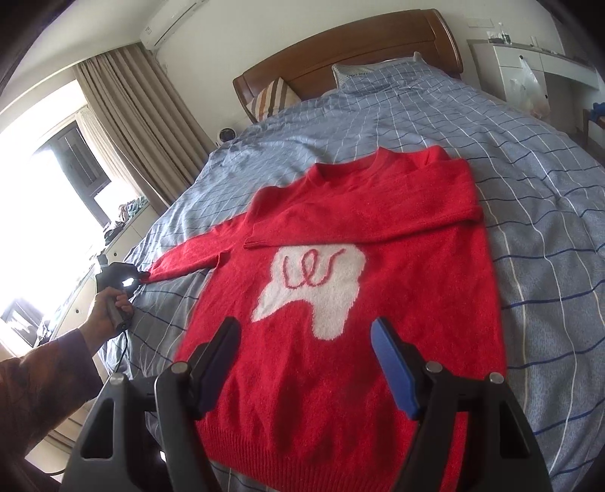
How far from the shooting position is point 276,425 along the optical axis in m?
0.149

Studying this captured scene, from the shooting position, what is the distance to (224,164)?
111.0cm

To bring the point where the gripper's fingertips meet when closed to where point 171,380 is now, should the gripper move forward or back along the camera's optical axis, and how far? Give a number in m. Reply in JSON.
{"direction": "back", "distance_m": 0.066}

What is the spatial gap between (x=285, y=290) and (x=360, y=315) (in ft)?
0.298

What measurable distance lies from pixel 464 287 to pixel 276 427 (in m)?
0.187

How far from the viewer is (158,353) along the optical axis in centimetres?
28.4

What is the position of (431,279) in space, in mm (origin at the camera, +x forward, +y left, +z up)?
(176, -107, -16)

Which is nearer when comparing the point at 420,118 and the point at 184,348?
the point at 184,348

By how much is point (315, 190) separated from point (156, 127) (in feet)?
7.549

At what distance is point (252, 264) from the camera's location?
1.011 ft

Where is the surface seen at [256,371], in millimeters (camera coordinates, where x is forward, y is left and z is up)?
(191, 43, -100)

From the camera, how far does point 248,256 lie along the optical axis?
12.90 inches

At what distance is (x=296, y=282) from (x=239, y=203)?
36.5cm

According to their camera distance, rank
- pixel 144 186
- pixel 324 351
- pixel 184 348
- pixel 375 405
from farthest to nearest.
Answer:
pixel 144 186, pixel 184 348, pixel 324 351, pixel 375 405

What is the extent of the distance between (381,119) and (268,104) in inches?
53.84

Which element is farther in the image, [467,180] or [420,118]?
[420,118]

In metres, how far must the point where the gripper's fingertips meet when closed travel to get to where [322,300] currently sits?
0.084

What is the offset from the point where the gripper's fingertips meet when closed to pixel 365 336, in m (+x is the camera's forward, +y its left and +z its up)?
(0.039, -0.046, -0.022)

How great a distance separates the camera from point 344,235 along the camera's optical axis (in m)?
0.258

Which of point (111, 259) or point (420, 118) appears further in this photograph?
point (111, 259)

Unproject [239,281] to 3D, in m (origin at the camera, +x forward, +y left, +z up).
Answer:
(0.297, 0.085, -0.027)

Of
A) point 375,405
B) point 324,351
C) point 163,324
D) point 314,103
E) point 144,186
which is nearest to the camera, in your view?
point 375,405

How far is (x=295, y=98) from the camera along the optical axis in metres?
1.524

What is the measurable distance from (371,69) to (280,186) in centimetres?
135.1

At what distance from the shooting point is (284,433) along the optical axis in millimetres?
144

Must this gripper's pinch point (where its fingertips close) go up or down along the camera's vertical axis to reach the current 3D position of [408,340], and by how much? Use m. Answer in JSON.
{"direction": "down", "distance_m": 0.022}

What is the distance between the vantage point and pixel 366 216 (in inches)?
10.60
